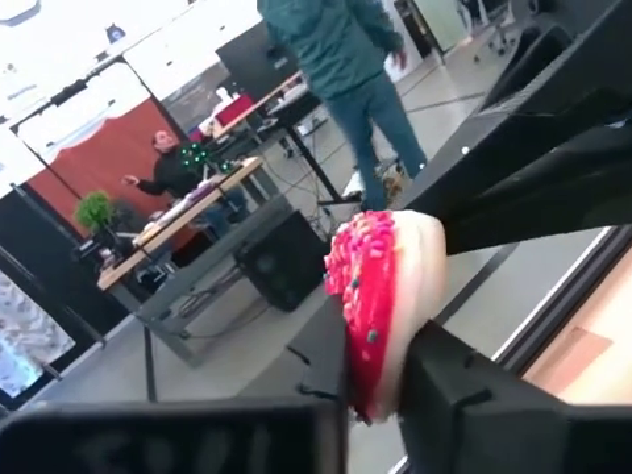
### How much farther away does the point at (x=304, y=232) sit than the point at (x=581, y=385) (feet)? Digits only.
9.0

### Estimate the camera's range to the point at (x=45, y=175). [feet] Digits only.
12.2

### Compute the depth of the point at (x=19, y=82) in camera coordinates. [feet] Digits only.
11.9

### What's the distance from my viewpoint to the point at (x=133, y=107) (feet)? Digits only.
12.4

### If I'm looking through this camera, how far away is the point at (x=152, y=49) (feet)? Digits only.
12.6

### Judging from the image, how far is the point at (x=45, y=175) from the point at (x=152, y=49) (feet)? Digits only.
4.7

